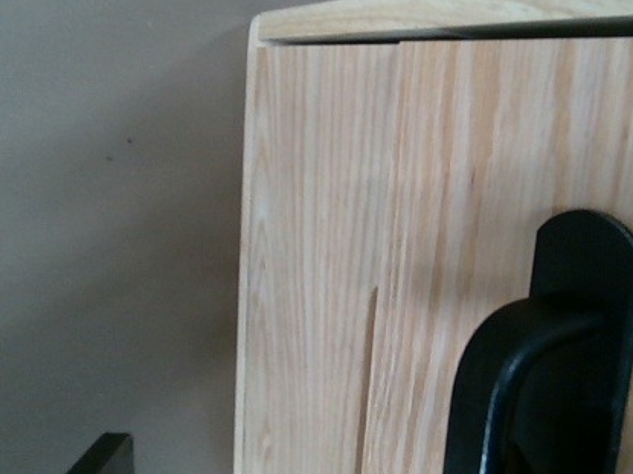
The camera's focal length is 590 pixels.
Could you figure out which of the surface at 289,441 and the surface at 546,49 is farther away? surface at 289,441
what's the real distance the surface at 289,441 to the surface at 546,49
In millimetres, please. 248
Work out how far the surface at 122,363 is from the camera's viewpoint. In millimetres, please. 352
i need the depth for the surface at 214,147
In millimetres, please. 346
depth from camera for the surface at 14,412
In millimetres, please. 329
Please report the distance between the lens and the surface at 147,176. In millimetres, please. 332
